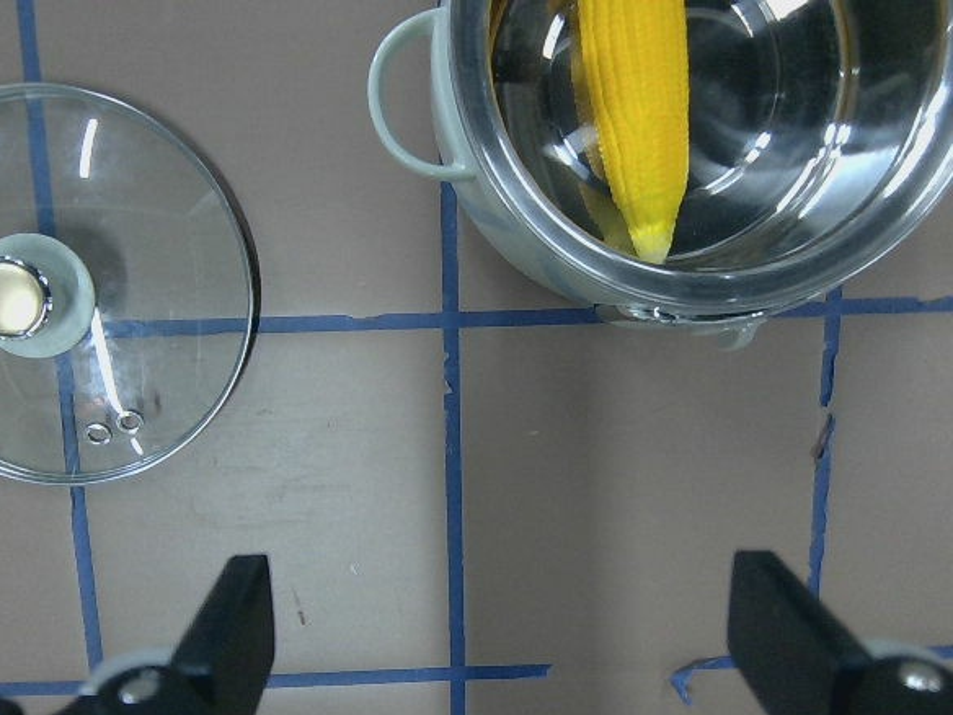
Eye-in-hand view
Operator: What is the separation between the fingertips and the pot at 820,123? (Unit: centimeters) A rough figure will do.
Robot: 34 cm.
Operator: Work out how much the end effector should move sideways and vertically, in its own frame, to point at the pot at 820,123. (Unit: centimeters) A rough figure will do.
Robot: The gripper should go 18 cm right and 12 cm up.
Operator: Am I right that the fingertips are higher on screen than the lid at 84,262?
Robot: No.
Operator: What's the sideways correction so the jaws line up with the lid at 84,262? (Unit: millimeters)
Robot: From here, 236 mm left.
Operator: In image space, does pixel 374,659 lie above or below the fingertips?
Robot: Pixel 374,659 appears below the fingertips in the shot.
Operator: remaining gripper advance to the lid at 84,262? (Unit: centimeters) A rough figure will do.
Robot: 31 cm more.
